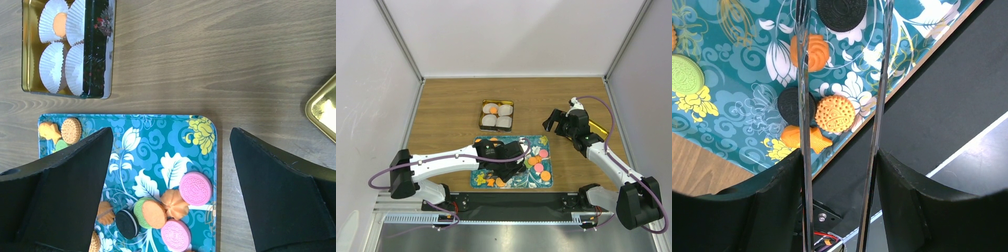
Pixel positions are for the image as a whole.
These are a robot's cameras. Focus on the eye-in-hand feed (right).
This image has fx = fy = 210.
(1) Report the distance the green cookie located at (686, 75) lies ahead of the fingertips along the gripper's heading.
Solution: 4.2 in.
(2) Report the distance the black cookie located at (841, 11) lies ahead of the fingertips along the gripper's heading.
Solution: 4.8 in.
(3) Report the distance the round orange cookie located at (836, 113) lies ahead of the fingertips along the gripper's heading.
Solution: 3.4 in.
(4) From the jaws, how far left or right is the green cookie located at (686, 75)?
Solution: Left: 6.6 in.
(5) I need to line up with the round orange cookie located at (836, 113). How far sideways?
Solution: Left: 0.2 in.
